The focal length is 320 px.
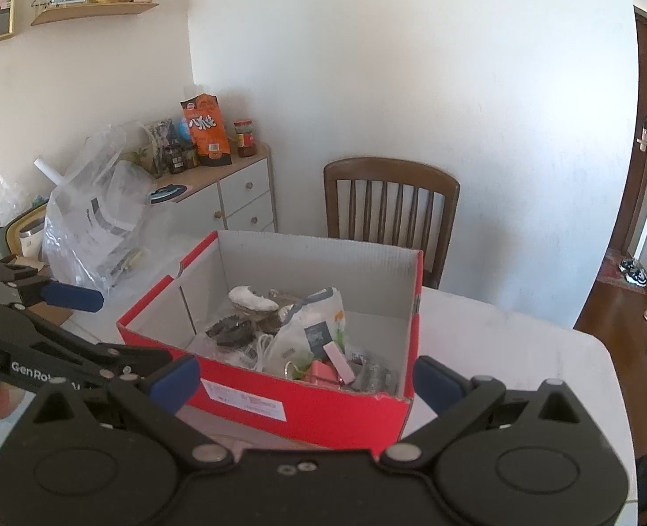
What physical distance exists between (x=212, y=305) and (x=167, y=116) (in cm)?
101.1

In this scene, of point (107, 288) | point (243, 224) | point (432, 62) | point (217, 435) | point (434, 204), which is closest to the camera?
point (217, 435)

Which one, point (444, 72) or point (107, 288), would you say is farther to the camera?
point (444, 72)

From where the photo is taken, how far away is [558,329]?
15.69 inches

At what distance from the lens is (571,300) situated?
0.98 m

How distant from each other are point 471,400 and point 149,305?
13.30 inches

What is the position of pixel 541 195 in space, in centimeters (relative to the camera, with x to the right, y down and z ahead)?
(70.6, -22.6, 87.9)

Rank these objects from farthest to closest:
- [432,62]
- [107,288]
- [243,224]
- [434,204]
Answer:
1. [243,224]
2. [434,204]
3. [432,62]
4. [107,288]

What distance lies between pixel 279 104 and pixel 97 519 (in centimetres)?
123.9

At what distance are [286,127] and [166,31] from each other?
2.143ft

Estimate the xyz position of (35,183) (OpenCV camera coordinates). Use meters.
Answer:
(-0.756, -0.226, 0.603)

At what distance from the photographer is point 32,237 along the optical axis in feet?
1.55

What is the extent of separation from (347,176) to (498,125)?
1.743 feet

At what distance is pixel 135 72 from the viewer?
2.927 ft

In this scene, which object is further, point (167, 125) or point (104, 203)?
point (167, 125)

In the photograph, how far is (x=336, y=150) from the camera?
3.646 ft

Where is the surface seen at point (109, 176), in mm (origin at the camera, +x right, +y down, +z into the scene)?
(-451, -191, 577)

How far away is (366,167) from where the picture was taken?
105.8cm

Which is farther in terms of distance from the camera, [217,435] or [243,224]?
[243,224]

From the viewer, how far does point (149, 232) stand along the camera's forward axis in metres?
0.63

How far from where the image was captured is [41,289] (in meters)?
0.17

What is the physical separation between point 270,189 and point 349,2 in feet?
2.55

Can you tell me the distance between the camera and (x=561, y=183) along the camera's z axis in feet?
2.72
